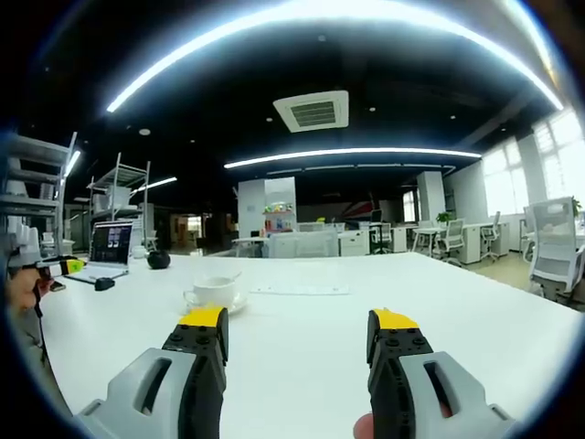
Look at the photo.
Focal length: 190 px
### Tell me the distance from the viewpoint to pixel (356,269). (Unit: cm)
76 cm

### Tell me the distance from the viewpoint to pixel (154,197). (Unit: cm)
465 cm

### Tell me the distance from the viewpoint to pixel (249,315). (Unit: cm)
38 cm

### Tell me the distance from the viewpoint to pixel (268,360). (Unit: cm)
22 cm

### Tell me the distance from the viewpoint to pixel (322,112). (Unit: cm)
234 cm

